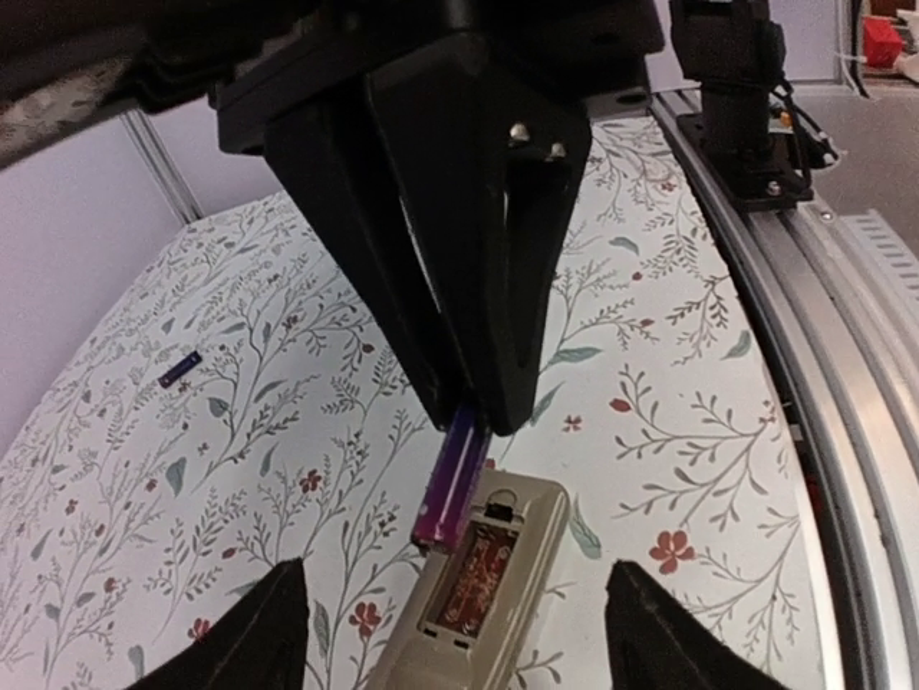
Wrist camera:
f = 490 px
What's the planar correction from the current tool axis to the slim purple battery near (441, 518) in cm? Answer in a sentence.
Aiming the tool tip at the slim purple battery near (441, 518) without moving forward requires 0.3 cm left and 1.5 cm up.
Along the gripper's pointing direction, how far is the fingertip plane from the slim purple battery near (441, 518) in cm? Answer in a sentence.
The remaining forward travel before the fingers are even with the slim purple battery near (441, 518) is 0.6 cm.
